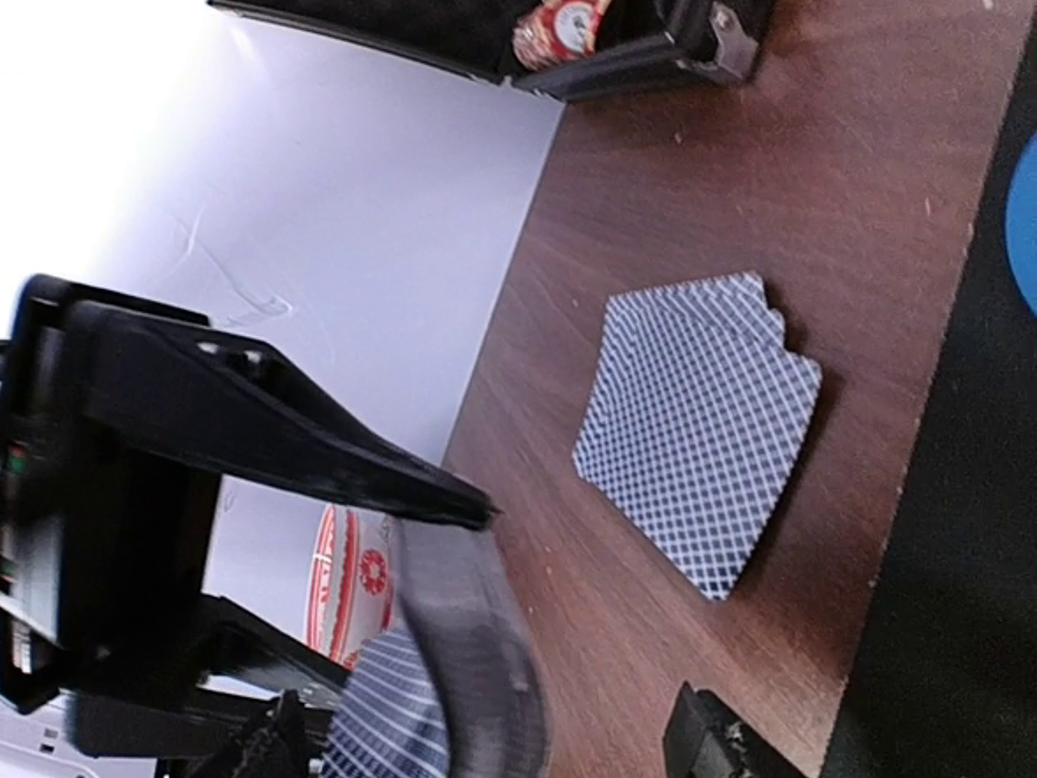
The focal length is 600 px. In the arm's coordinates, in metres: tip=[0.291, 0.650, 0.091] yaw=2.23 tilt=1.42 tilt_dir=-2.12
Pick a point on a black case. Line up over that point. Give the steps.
Black case: pixel (662, 39)
Spot straight below the gripper: (492, 728)
Error right in the image ~ 0.086 m
Error up in the image ~ 0.168 m
Image right, in the arm's axes = (cos(yaw), sin(yaw)) = (cos(2.23), sin(2.23)) = (-0.612, 0.790)
Image up, in the arm's axes = (-sin(yaw), cos(yaw)) = (-0.790, -0.612)
Move = error right * image right + error up * image up = 0.086 * (-0.612, 0.790) + 0.168 * (-0.790, -0.612) = (-0.185, -0.035) m
Goal = tip + move = (0.291, 0.650) + (-0.185, -0.035) = (0.106, 0.615) m
Length of the move = sqrt((-0.185)**2 + (-0.035)**2) = 0.188 m
Lined up before moving (within 0.02 m)? 0.188 >= 0.02, so no
